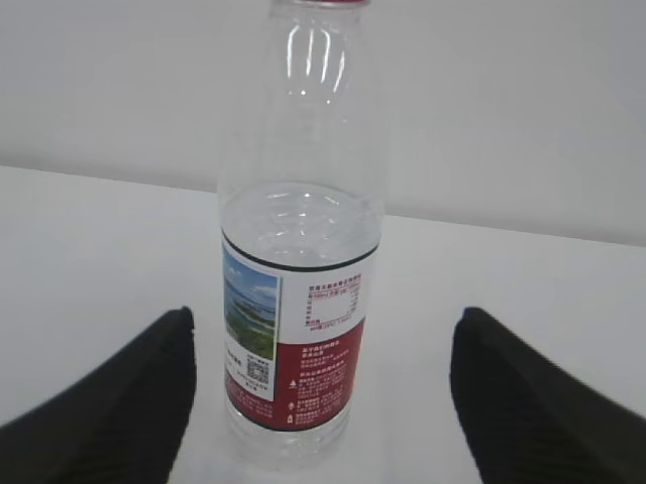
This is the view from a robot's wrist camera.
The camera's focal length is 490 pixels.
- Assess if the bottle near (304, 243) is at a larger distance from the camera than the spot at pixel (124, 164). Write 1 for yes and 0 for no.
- 0
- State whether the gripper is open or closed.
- It is open.
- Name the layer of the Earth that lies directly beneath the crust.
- The mantle
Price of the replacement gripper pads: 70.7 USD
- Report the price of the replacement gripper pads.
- 70.7 USD
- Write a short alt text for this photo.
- A clear plastic bottle with a red and white label stands on a white surface between two dark gripper fingers.
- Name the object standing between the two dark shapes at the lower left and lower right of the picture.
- It is a clear plastic water bottle with a printed label.
